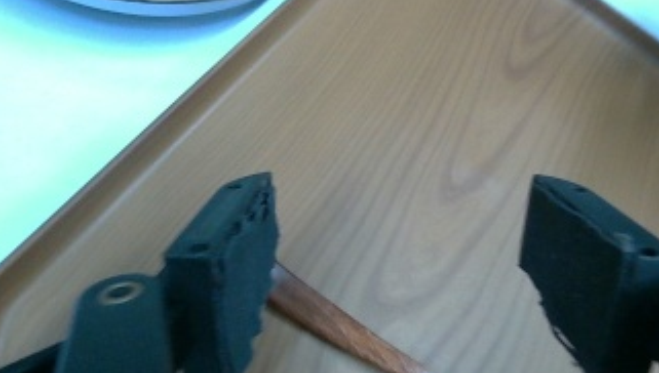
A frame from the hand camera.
camera range to the surface at (555, 83)	27.3 centimeters
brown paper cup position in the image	Not in this picture
tray (x, y)	(438, 101)
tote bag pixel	Not in this picture
